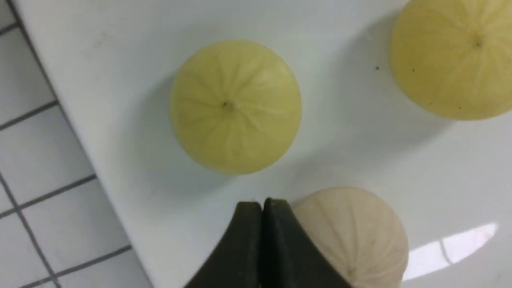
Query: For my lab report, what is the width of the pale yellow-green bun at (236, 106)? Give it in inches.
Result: approx. 2.1 inches
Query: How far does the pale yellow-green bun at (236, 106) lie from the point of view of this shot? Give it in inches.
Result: approx. 6.4 inches
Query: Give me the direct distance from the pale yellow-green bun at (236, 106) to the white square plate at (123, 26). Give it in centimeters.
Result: approx. 7.3 centimeters
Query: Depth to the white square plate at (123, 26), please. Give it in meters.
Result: approx. 0.200 meters
